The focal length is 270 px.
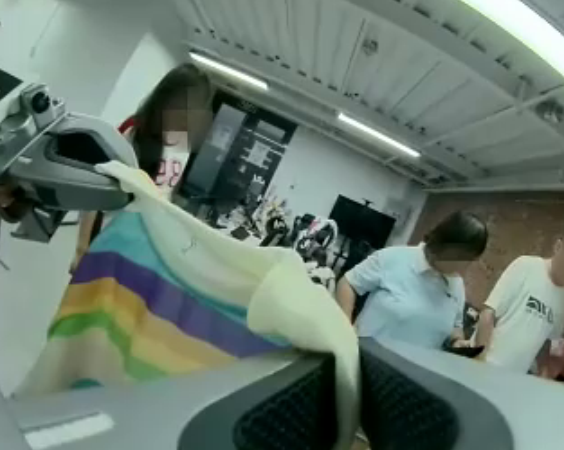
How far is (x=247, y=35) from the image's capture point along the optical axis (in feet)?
9.90

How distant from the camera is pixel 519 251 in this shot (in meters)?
2.13

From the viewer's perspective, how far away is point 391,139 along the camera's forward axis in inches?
122.38

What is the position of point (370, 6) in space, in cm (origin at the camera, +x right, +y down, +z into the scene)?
(50.7, -145.1, 141.8)

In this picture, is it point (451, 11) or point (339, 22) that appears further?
point (339, 22)

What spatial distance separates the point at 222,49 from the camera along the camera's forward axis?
351.0 centimetres

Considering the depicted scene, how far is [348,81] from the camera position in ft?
9.86

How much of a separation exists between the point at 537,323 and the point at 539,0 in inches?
66.18

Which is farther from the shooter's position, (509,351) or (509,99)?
(509,99)

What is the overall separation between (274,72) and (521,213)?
3605 millimetres

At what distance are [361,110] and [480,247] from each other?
3.04m

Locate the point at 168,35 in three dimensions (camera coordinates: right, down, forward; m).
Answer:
(-1.661, -2.491, 3.242)

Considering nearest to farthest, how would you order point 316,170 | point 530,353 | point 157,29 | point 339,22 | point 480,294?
point 530,353 → point 339,22 → point 480,294 → point 157,29 → point 316,170

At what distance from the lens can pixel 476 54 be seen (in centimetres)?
136.0

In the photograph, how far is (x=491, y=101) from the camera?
1818 millimetres

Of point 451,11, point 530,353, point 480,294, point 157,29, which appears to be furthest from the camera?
point 157,29

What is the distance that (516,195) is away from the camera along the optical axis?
2.44 m

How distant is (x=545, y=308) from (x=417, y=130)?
3.07m

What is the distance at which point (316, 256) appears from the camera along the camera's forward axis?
12.032 feet

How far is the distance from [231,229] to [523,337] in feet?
8.03

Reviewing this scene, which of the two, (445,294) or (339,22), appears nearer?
(445,294)

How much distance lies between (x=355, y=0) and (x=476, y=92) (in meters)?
1.36

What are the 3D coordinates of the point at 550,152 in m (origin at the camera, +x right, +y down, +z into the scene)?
(2.696, -0.735, 1.868)
